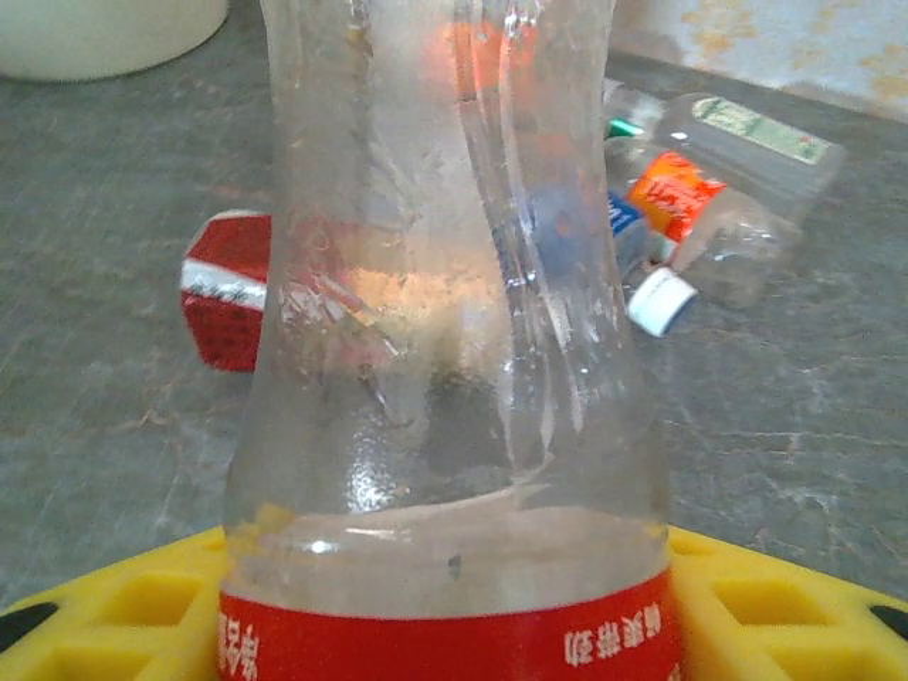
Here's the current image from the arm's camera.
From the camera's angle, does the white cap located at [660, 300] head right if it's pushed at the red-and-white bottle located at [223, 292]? no
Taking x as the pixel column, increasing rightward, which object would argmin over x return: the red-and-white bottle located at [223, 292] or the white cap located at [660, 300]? the red-and-white bottle
